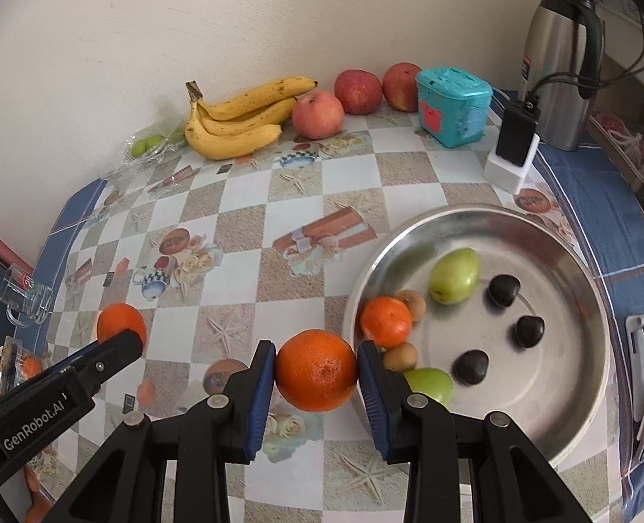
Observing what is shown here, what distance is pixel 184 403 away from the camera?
0.702 ft

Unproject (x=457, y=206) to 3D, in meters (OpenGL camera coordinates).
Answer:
(0.119, 0.049, -0.224)

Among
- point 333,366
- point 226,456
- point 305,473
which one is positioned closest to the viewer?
point 226,456

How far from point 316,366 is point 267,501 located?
0.164 m

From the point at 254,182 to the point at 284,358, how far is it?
280 millimetres

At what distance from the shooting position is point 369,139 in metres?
0.342

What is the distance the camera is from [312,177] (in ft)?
1.059

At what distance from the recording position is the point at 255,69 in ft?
1.279

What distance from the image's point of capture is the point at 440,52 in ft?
1.132

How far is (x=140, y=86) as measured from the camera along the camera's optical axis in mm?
385

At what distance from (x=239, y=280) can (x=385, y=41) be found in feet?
1.396

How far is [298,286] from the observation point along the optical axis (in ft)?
0.835

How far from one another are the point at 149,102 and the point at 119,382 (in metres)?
0.504

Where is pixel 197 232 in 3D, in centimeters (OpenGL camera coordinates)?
(-15.3, 3.7, -32.2)

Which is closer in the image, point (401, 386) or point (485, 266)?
point (401, 386)

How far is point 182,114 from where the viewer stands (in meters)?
0.432

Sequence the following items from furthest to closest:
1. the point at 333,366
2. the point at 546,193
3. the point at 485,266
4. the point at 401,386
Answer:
the point at 546,193, the point at 485,266, the point at 333,366, the point at 401,386

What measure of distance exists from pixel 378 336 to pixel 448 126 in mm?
260

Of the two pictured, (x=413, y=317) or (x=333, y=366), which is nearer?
(x=333, y=366)

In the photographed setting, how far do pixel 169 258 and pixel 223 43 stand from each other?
1.198ft

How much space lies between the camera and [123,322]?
13.4 centimetres

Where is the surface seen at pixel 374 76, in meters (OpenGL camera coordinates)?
(0.079, 0.275, -0.347)

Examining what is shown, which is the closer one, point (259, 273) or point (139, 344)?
point (139, 344)
